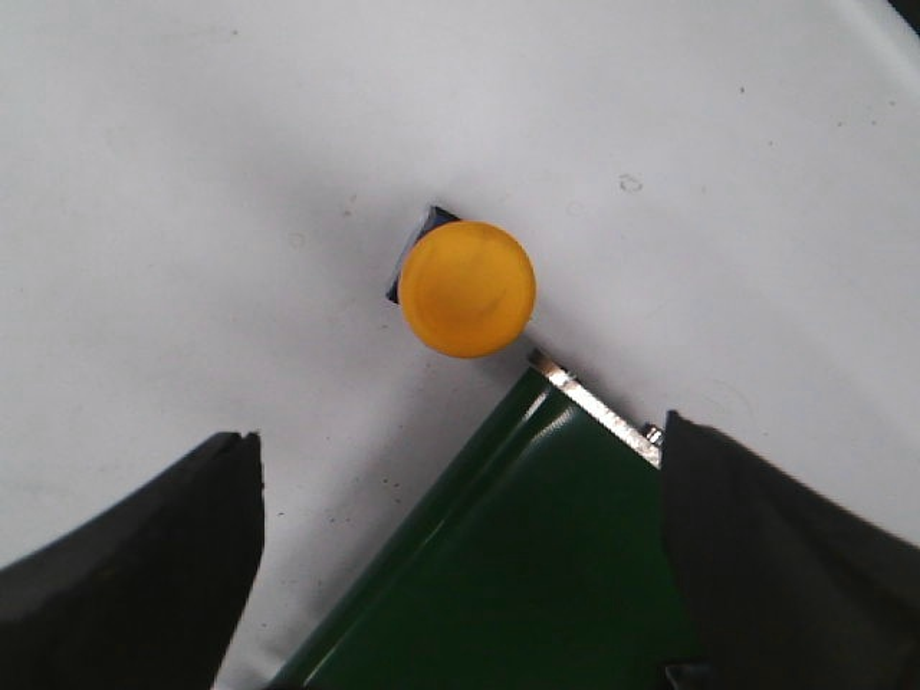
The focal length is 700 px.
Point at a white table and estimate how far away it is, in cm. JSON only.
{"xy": [173, 173], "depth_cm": 24.7}
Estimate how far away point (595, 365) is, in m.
0.280
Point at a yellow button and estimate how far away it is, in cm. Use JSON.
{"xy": [466, 288], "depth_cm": 19.2}
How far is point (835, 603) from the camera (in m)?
0.070
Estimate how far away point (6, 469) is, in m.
0.254
